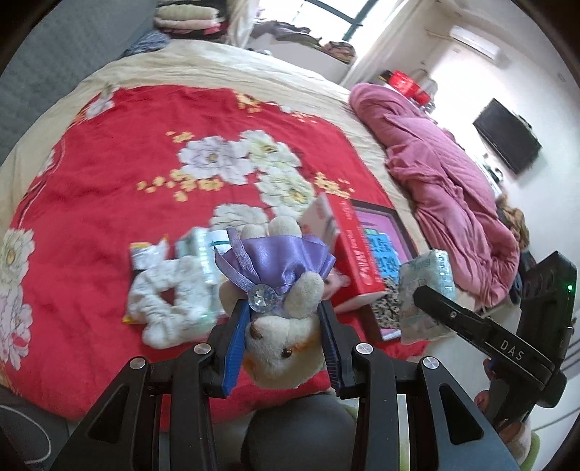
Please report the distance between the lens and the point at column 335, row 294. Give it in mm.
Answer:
299
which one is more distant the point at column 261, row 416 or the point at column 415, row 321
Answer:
point at column 261, row 416
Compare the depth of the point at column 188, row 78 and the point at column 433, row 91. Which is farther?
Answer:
point at column 433, row 91
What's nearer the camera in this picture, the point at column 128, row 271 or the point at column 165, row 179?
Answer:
point at column 128, row 271
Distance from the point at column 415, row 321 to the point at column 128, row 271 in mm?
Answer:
319
